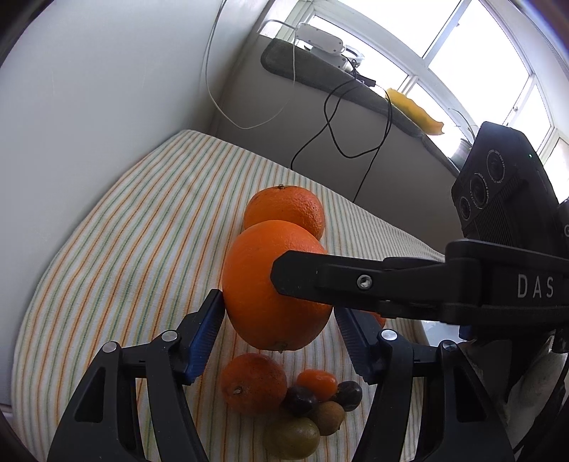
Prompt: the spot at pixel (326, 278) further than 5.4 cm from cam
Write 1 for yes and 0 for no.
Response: 1

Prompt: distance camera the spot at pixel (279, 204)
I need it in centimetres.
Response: 17.0 cm

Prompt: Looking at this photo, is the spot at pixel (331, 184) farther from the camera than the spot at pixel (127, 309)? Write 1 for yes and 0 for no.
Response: 1

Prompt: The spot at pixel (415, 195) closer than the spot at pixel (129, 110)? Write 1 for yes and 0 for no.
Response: 0

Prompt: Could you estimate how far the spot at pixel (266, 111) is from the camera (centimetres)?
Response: 42.2 cm

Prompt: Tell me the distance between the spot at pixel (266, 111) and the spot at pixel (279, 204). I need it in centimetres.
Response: 35.4 cm

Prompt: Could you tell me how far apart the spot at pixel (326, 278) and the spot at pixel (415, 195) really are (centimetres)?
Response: 61.8 cm

